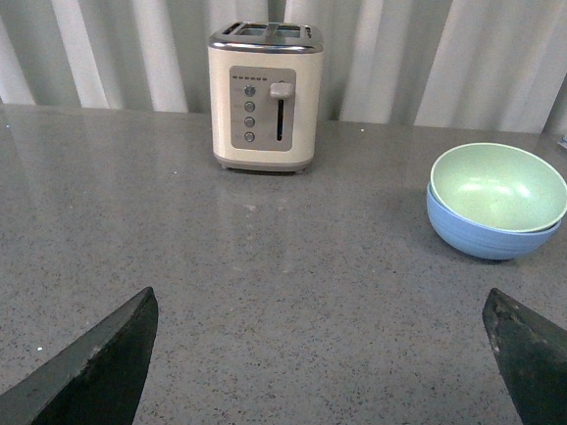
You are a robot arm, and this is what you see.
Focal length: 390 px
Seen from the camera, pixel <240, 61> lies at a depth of 48.4 centimeters.
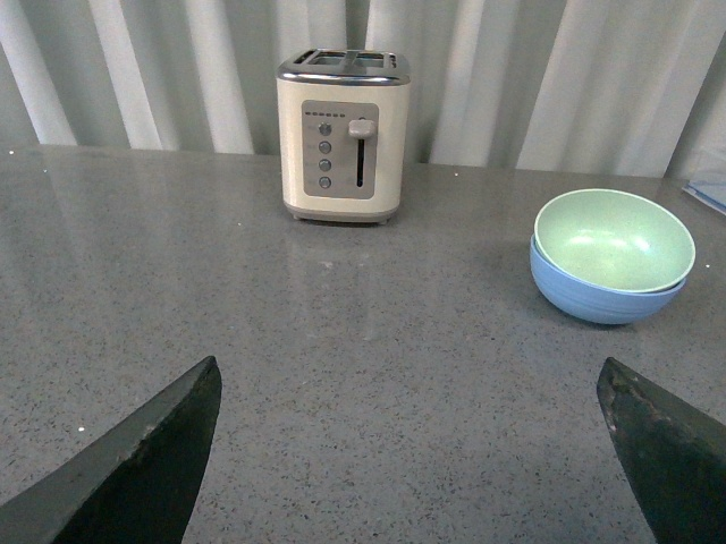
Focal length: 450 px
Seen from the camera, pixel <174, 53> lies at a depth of 75.3 centimeters.
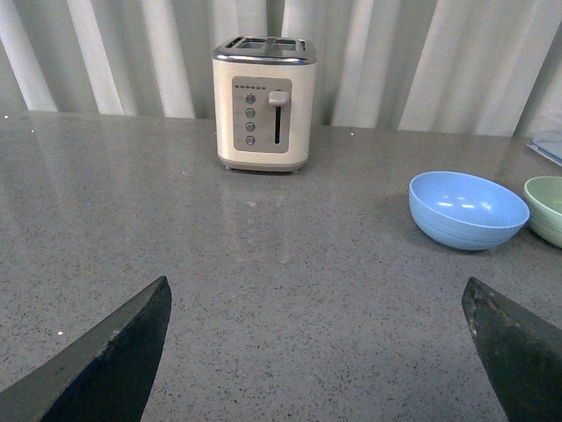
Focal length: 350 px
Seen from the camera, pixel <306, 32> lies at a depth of 69.8 centimeters.
